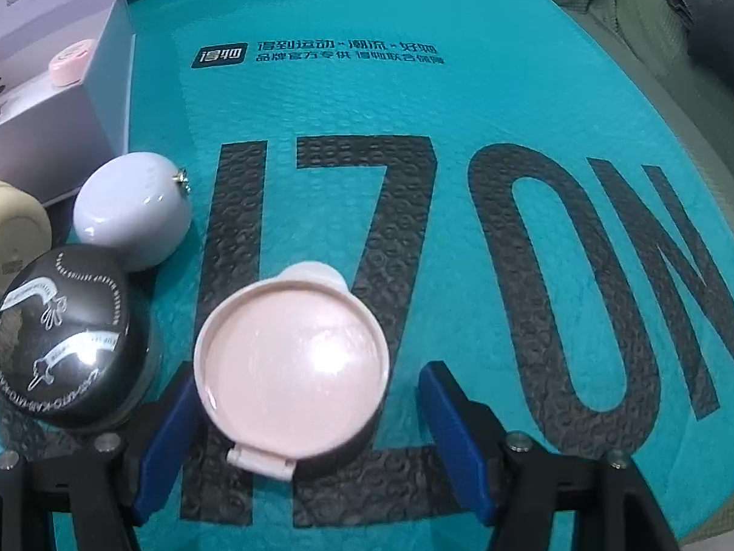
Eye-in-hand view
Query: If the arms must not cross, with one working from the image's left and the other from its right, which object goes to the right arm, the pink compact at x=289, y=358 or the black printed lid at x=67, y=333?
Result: the pink compact
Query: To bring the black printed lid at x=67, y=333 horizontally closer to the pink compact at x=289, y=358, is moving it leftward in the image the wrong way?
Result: yes
